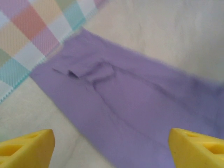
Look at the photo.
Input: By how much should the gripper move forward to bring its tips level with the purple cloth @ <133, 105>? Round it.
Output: For the fingertips to be even with the purple cloth @ <133, 105>, the arm must advance 24cm.
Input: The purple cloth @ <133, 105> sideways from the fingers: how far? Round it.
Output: Measured sideways from the fingers, the position of the purple cloth @ <133, 105> is 6cm to the right.
